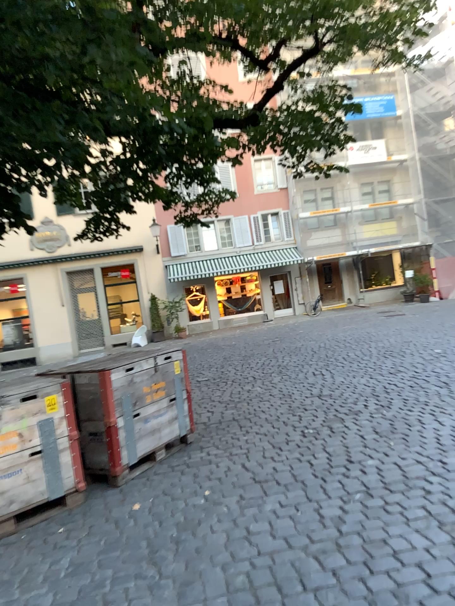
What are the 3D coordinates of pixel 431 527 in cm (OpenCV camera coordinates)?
(114, 128, 277)

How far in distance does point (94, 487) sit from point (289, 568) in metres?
2.06

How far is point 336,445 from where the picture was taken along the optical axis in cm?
430

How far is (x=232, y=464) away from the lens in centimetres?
418

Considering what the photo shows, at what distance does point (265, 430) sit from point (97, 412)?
5.57ft

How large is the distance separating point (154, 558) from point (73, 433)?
4.39ft

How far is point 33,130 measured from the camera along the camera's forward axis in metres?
4.05

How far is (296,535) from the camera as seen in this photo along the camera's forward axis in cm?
286

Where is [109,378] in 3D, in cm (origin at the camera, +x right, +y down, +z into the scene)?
(-97, 68, 414)

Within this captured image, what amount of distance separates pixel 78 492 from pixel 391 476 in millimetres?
2328

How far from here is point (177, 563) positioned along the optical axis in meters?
2.72

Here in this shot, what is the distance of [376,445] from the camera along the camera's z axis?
4.18m

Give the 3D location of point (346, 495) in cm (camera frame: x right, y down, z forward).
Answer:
(80, 132, 333)

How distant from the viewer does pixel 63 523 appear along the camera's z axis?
3443mm

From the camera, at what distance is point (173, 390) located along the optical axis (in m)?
4.95

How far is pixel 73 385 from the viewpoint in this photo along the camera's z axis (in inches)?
165
